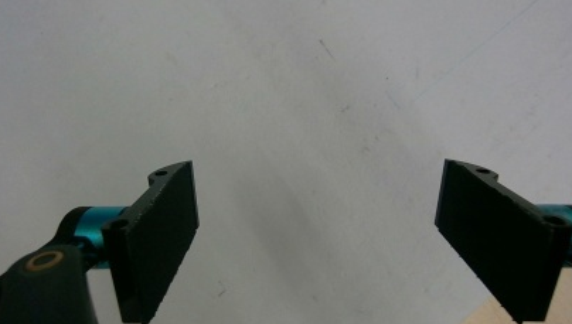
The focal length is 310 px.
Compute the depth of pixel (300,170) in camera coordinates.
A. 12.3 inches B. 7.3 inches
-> B.
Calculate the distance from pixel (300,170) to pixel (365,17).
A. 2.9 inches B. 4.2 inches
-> B.
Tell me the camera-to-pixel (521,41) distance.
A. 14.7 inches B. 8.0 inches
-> B.
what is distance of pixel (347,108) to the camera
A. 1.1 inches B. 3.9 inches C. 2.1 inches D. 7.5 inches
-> D.
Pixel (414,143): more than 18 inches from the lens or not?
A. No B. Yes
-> A.
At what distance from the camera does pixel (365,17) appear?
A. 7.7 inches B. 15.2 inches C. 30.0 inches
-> A.
